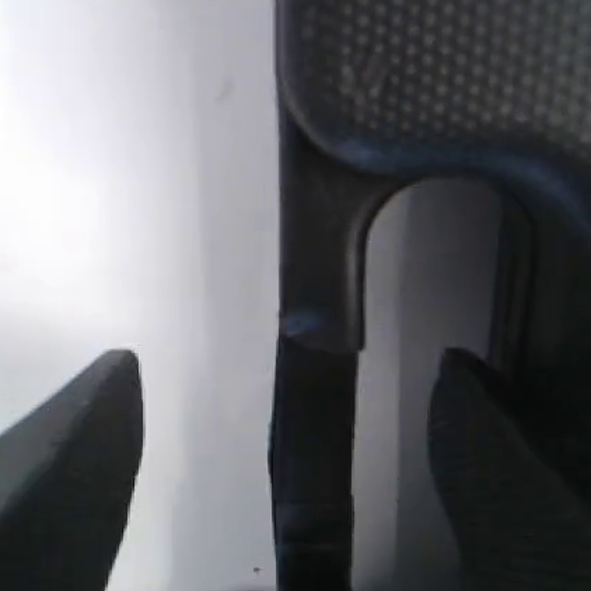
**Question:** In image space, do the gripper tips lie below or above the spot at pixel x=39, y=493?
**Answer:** Above.

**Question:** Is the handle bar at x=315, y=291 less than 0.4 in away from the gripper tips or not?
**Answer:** No.

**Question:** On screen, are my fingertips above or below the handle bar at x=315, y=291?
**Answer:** Below.

